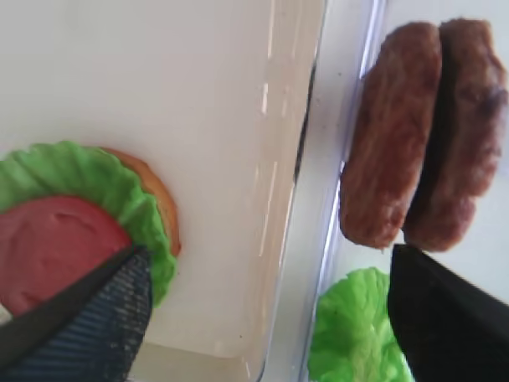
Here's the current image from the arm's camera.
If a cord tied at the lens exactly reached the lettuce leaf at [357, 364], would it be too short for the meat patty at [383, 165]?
no
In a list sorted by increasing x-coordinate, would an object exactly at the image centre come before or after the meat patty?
before
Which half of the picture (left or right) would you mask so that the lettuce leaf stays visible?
left
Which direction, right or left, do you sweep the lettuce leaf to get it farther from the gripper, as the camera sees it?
right
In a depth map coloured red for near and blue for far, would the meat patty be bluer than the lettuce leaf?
no
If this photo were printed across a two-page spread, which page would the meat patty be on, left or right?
right
